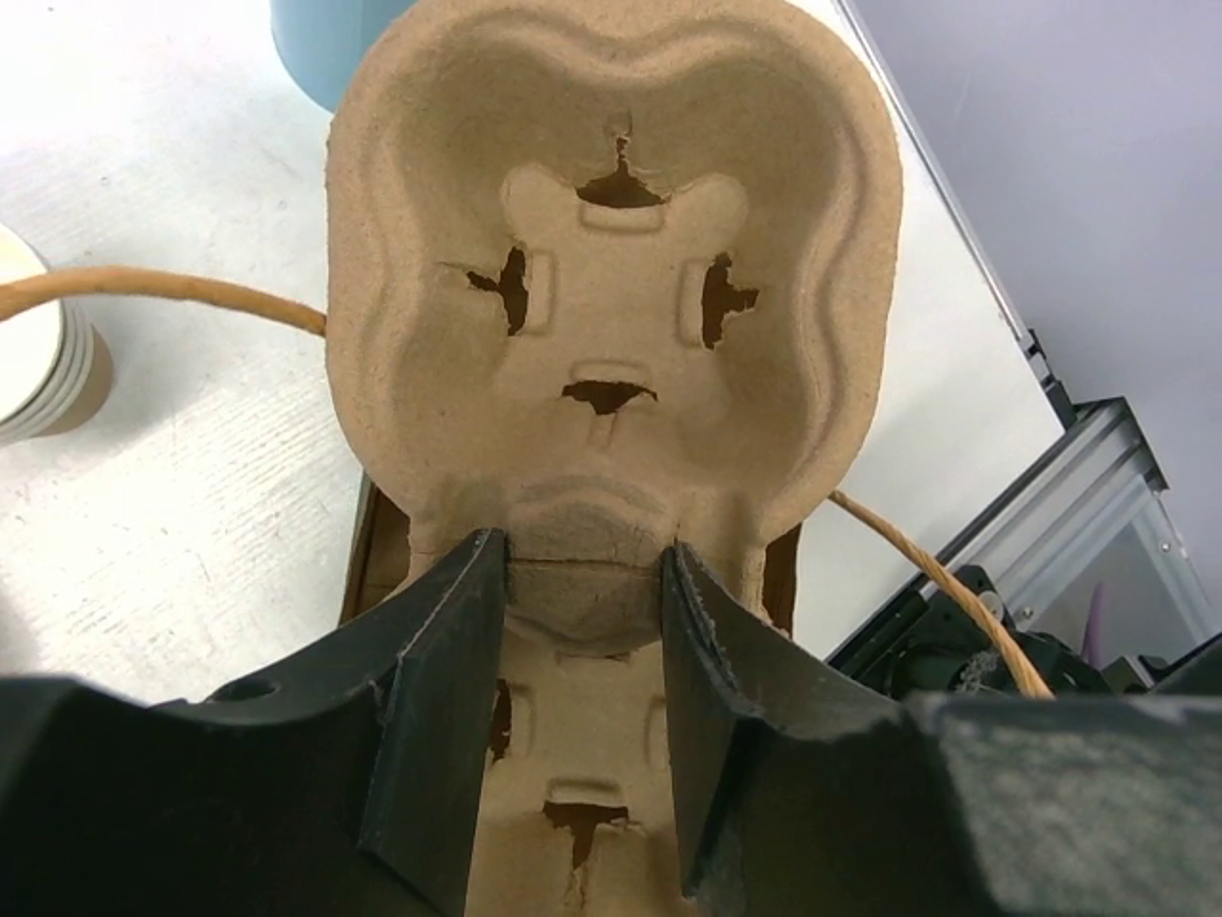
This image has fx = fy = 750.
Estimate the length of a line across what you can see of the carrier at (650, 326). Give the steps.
Real size: about 10.7 cm
Endpoints: (329, 326), (884, 326)
Size in the image = 884 - 329 = 555 px
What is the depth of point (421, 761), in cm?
8.5
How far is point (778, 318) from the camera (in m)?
0.15
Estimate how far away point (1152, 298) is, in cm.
54.9
